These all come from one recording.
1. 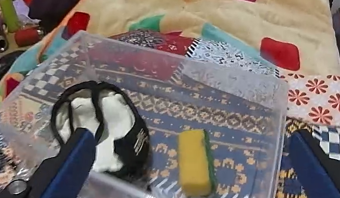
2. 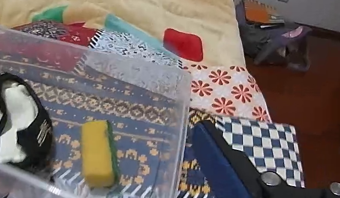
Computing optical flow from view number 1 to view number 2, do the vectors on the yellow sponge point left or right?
left
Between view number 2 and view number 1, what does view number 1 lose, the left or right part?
right
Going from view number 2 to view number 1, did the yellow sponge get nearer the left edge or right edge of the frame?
right edge
